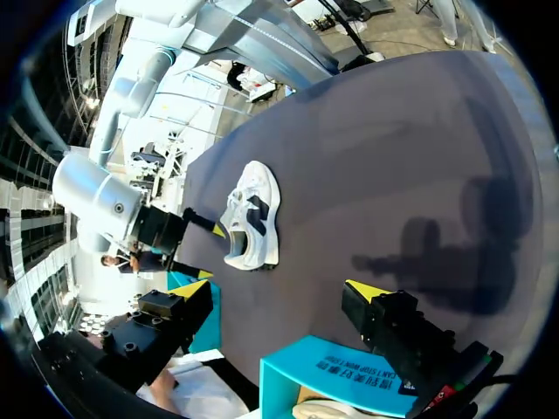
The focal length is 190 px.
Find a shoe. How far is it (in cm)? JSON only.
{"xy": [247, 218], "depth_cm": 41.5}
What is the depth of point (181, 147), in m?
3.933
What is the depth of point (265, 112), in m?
0.574
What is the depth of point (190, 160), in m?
3.271
